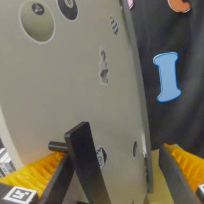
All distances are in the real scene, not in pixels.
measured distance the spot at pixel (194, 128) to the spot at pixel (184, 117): 14.3 cm
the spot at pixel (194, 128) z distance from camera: 110.3 cm
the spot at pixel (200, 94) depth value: 101.5 cm
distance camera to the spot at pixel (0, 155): 65.1 cm
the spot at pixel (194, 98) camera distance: 102.6 cm
